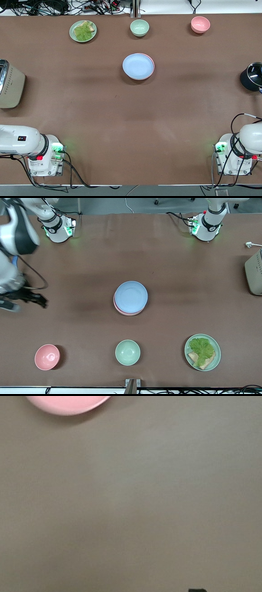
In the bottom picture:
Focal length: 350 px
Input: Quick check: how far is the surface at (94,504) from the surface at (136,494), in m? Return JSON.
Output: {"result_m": 0.062}
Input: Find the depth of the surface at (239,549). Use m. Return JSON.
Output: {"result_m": 0.511}
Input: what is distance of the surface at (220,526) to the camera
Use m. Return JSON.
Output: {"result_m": 0.508}
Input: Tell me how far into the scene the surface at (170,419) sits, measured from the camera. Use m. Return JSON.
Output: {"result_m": 0.507}
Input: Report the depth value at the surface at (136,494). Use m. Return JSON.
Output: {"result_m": 0.509}
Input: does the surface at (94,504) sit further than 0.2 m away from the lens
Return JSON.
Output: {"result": true}
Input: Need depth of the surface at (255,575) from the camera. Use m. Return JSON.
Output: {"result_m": 0.514}
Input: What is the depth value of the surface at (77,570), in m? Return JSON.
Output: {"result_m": 0.510}
